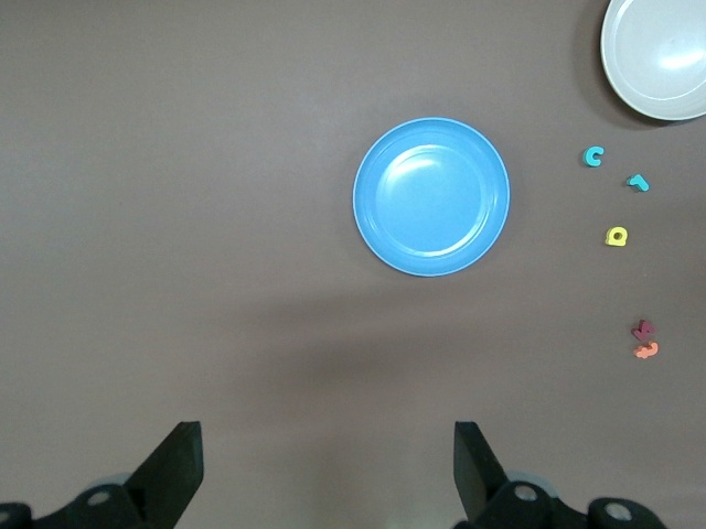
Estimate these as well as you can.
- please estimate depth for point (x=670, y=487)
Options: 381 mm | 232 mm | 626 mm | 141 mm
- 626 mm
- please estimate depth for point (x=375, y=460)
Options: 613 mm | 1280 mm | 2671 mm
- 613 mm
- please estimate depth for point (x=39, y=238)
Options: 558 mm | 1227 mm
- 558 mm
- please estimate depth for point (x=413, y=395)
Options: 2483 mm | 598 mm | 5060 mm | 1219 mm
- 598 mm
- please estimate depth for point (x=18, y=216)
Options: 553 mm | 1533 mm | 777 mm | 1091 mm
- 553 mm
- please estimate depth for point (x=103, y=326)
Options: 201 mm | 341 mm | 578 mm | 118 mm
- 578 mm
